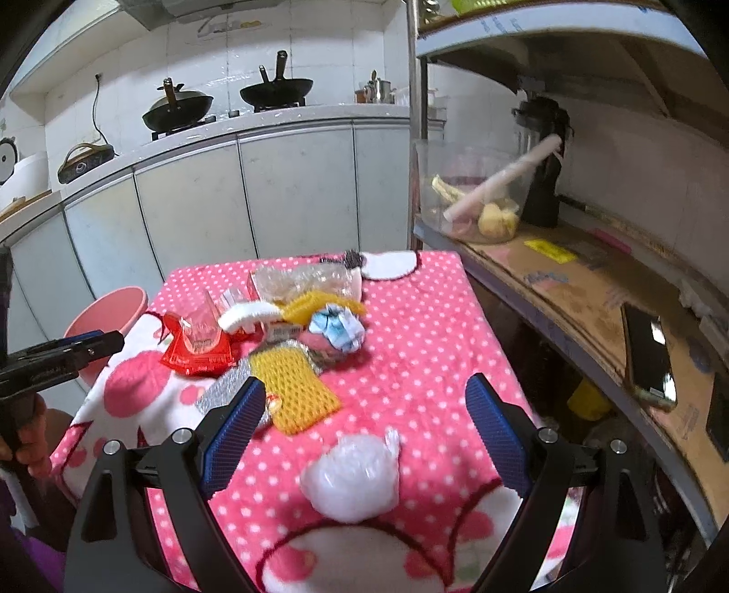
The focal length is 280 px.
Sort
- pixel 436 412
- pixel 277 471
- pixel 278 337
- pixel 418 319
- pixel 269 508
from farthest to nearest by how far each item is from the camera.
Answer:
pixel 418 319
pixel 278 337
pixel 436 412
pixel 277 471
pixel 269 508

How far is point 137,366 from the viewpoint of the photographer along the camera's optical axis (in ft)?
0.86

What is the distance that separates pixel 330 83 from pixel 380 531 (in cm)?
164.3

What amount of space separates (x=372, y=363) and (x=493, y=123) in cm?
85.7

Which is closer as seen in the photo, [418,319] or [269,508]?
[269,508]

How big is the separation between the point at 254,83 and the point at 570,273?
151.3 cm

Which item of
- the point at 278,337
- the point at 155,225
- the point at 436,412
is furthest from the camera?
the point at 155,225

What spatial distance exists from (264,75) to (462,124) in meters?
0.75

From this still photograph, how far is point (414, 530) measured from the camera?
14.1 cm

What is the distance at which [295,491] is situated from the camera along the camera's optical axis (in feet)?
0.56

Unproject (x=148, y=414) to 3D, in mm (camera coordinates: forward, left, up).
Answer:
(211, 229, -120)

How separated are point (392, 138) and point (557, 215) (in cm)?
64.7

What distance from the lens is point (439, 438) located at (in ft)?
0.67

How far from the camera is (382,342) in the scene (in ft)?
1.01

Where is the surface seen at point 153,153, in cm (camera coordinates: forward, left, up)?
(62.0, 68.8, 47.4)

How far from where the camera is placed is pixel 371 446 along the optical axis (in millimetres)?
164

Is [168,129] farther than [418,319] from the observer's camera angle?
Yes

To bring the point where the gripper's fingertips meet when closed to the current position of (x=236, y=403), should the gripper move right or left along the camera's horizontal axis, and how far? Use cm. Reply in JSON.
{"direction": "left", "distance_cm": 4.7}

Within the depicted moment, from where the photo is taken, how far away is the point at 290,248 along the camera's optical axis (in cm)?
100.4

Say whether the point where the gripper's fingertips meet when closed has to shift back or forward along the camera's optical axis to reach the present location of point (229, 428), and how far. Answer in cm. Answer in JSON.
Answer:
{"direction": "back", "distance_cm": 5.3}

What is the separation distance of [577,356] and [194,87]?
1704mm

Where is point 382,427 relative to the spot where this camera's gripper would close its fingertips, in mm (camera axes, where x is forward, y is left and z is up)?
(90, -13, -70)

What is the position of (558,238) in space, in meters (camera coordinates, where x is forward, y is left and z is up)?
(0.470, -0.400, 0.128)

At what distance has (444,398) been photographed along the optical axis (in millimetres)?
239

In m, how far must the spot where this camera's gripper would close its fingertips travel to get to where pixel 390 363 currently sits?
0.16

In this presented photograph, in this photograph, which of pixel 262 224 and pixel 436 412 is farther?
pixel 262 224

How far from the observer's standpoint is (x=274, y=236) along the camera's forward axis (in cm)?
96.0
